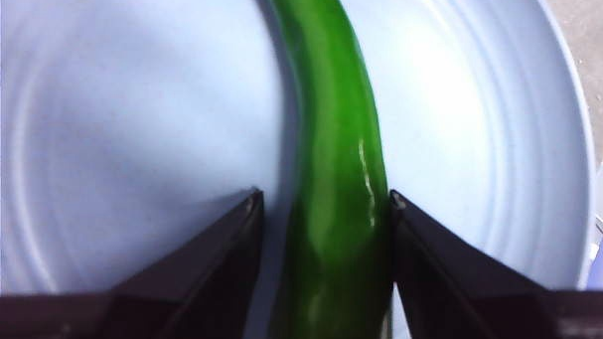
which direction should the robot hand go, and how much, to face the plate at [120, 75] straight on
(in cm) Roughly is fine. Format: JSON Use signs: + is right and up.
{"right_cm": -6, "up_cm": 4}
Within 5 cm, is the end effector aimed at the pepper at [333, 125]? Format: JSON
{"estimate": true}
